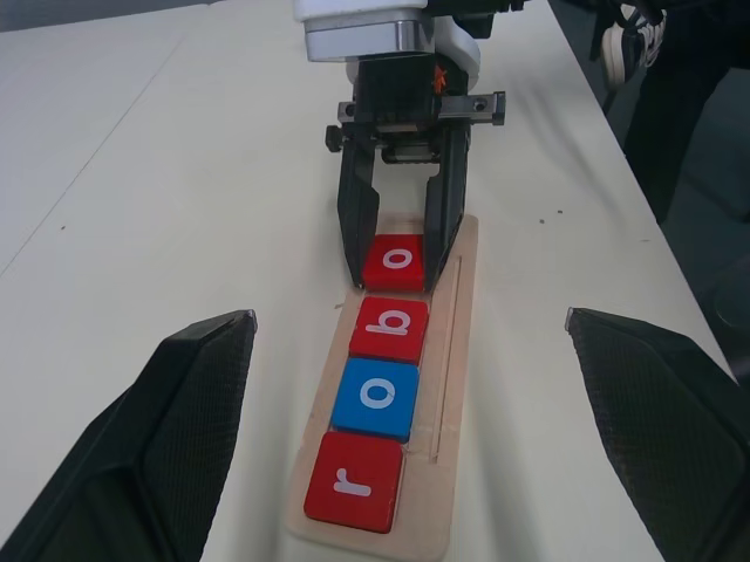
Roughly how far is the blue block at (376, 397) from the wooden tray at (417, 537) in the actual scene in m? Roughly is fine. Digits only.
0.05
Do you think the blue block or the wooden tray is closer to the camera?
wooden tray
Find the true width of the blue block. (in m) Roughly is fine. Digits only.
0.03
